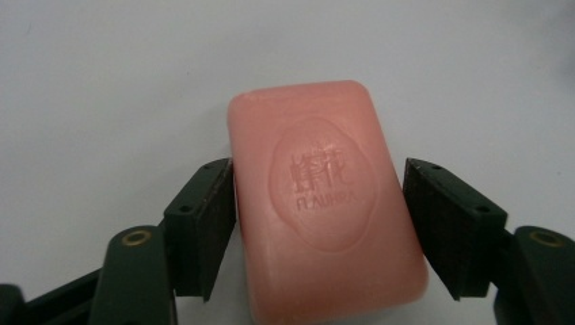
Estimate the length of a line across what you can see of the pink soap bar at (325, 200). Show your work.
Actual size: about 4.6 cm
Endpoints: (238, 212), (400, 191)
Apparent size = sqrt((400 - 238)^2 + (212 - 191)^2) = 163 px
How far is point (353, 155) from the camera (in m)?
0.097
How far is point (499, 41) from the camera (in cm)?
15.5
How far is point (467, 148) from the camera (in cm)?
13.0
